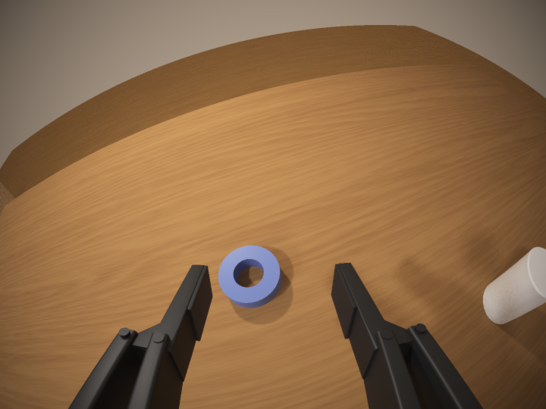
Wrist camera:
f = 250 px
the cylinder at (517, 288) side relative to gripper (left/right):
right
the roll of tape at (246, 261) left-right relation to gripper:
left
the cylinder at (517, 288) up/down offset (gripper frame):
down: 1.5 inches
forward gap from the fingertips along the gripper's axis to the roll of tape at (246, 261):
4.6 inches
